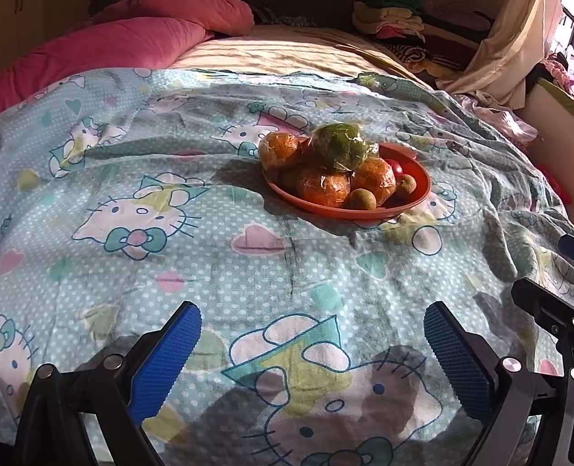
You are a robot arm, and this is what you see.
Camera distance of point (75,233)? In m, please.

I'd say 0.179 meters.

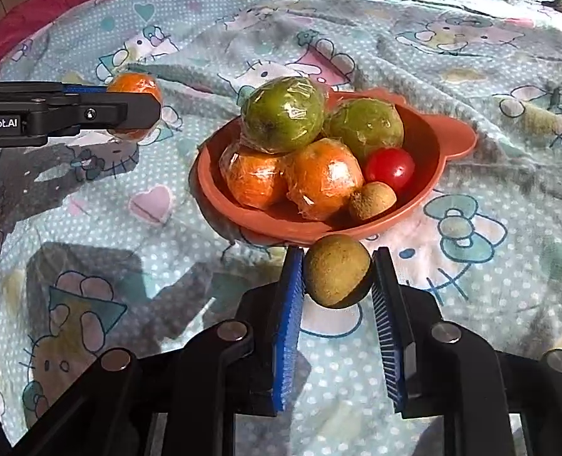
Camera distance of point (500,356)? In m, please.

I'd say 0.072 meters.

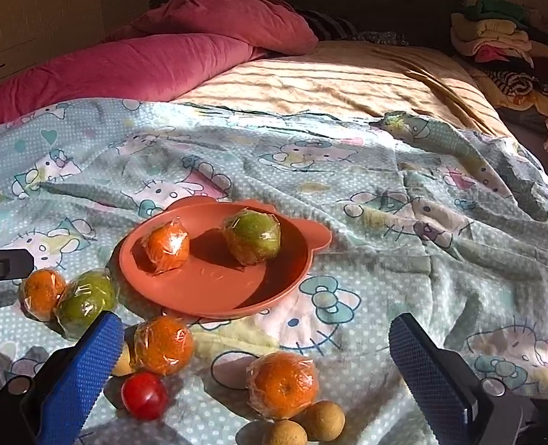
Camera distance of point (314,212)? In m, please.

I'd say 0.290 meters.

